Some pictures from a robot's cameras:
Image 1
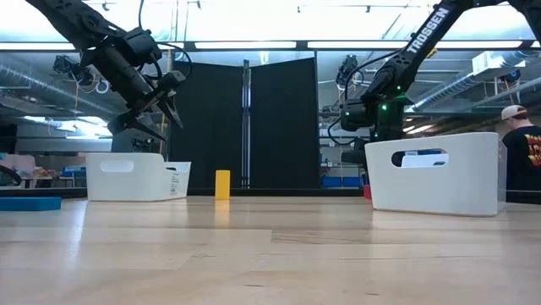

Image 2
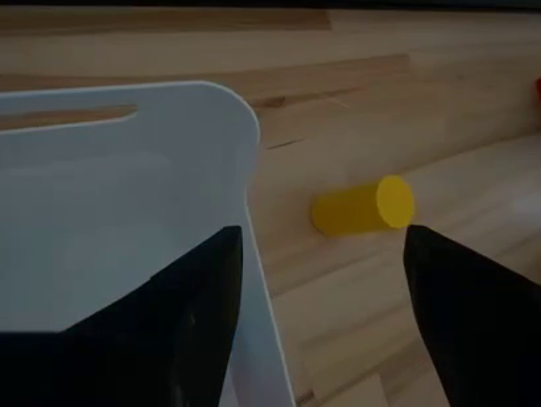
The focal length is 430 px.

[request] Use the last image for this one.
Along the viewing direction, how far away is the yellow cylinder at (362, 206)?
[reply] ~23.8 centimetres
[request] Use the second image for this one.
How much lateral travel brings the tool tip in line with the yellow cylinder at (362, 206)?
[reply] right by 3.1 centimetres
